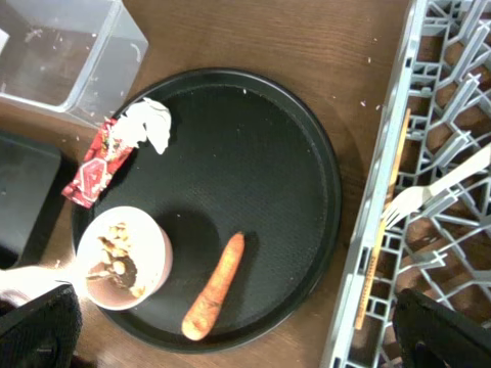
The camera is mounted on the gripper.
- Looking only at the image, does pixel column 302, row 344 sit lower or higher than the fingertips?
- lower
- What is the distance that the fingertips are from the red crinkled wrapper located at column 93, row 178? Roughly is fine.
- 416 millimetres
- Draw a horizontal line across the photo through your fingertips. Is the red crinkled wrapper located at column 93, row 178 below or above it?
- above
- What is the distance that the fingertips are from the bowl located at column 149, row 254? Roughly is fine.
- 327 millimetres
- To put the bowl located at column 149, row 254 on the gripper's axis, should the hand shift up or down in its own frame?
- down
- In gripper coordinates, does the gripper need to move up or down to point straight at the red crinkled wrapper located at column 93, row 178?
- down
